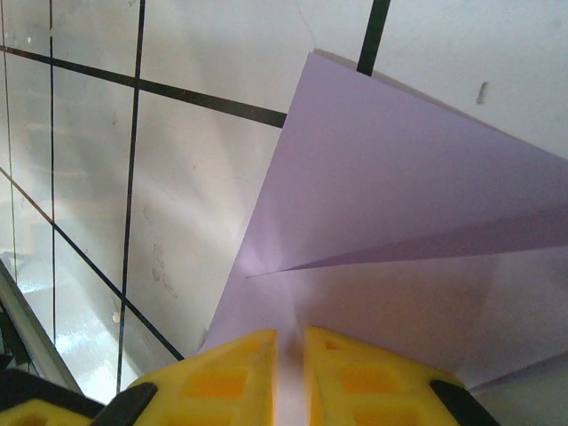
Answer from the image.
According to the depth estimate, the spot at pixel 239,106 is 102 millimetres from the camera.
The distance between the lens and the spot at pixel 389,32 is 71 millimetres.
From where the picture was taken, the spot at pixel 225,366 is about 71 millimetres away.
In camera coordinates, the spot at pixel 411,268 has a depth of 74 millimetres.
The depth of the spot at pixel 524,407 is 63 millimetres.
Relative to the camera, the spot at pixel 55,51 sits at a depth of 191 millimetres.
